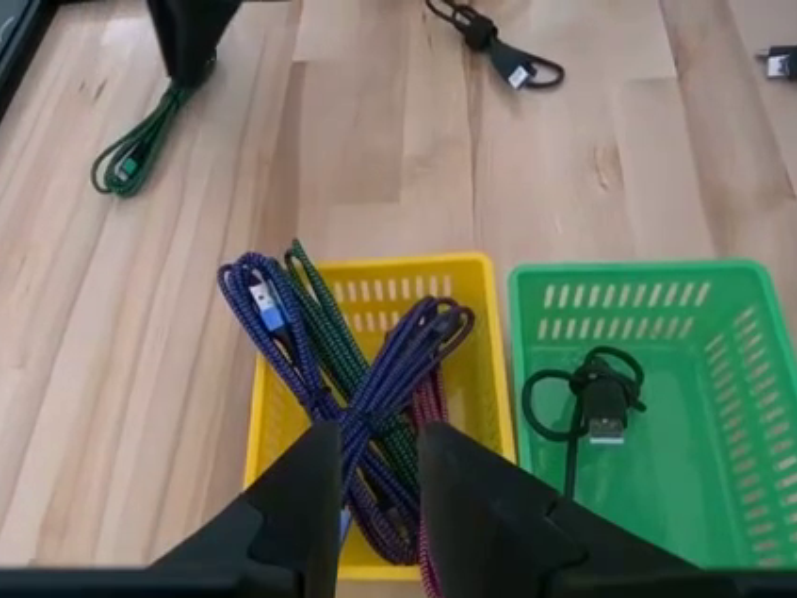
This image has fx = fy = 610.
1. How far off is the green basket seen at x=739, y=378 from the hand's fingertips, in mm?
248
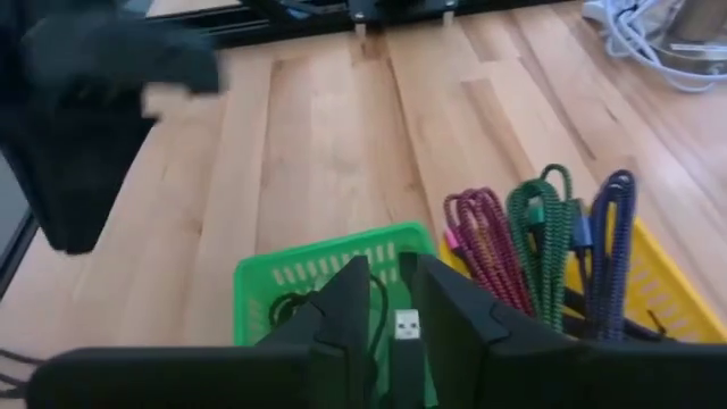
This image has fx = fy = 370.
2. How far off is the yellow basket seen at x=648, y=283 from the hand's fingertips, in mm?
167
